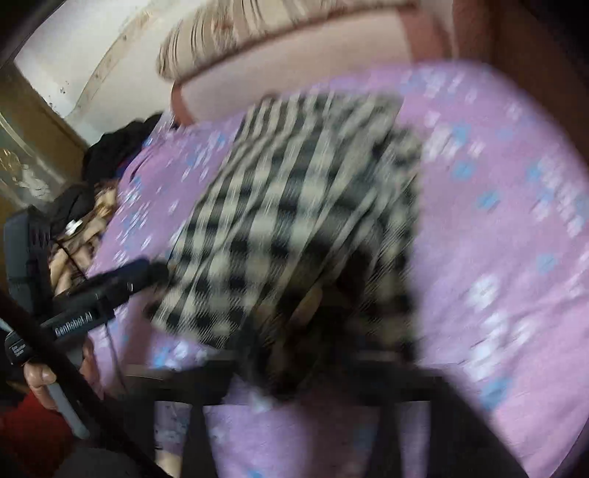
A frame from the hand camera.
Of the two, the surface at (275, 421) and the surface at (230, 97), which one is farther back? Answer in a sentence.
Of the pair the surface at (275, 421) and the surface at (230, 97), the one farther out is the surface at (230, 97).

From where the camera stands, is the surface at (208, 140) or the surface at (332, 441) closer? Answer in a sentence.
Looking at the surface at (208, 140) and the surface at (332, 441), what sits nearer the lens is the surface at (332, 441).

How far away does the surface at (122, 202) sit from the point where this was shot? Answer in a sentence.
From the viewpoint of this photo, the surface at (122, 202) is 0.563 m away.

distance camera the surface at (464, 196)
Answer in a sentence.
The surface at (464, 196) has a depth from the camera of 0.158 m.

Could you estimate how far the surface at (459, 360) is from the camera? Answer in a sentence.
In camera coordinates, the surface at (459, 360) has a depth of 0.104 m.

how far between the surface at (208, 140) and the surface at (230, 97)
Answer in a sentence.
Measured point to point, the surface at (208, 140) and the surface at (230, 97) are 0.165 m apart.

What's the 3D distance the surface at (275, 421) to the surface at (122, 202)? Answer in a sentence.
The real-world distance between the surface at (275, 421) and the surface at (122, 202) is approximately 0.735 m.

